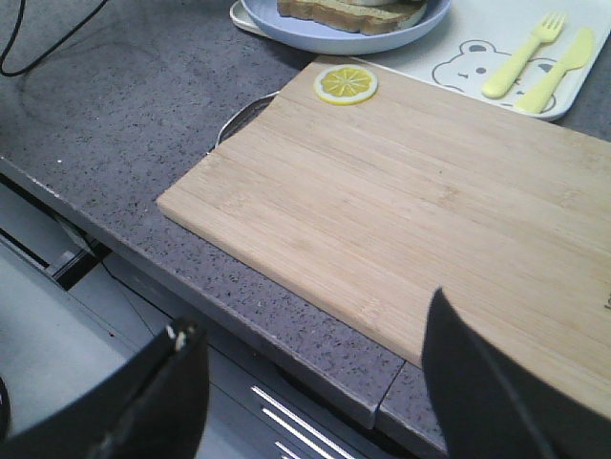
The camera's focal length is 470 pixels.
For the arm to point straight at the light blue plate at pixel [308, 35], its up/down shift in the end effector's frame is 76 millimeters up.
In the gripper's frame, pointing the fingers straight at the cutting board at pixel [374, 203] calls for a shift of 49 millimeters right and 41 millimeters down.
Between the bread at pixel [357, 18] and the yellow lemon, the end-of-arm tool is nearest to the yellow lemon.
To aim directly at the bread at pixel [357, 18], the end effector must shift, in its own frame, up.
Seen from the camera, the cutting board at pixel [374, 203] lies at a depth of 348 millimeters.
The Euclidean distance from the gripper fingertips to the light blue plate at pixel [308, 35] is 392 millimeters.
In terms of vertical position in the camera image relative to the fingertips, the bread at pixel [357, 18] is further up.
